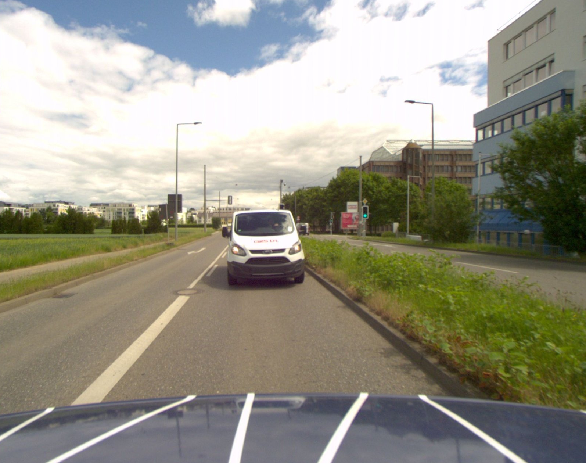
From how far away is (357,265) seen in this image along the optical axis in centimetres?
796

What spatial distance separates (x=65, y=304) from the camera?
693cm

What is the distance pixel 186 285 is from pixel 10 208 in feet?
238

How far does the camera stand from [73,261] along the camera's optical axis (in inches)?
785

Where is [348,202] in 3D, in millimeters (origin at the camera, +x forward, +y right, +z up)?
(67368, 10350, 5725)

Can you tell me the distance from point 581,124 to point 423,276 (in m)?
11.7

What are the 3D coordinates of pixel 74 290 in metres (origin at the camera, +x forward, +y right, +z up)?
(8.19, -5.80, -1.56)

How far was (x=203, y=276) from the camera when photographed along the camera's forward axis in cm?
1081

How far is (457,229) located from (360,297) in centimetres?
1864

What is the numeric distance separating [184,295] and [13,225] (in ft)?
238

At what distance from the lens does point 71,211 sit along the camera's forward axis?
59.3 meters

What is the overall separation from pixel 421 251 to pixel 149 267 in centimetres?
1481

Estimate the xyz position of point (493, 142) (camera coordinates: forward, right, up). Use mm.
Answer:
(35745, 19429, 8815)

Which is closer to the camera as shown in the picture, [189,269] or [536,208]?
[189,269]

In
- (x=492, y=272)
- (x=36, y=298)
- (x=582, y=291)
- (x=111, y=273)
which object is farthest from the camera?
(x=492, y=272)

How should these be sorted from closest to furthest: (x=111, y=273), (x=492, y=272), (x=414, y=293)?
1. (x=414, y=293)
2. (x=111, y=273)
3. (x=492, y=272)

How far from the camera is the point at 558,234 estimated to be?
14397 millimetres

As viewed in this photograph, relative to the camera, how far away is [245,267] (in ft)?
25.3

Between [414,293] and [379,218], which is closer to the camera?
[414,293]

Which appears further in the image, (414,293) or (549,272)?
(549,272)

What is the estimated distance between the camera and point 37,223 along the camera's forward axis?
193ft

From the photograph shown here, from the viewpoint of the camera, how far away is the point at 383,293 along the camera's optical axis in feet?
21.6

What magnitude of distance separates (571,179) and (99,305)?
15.9 metres
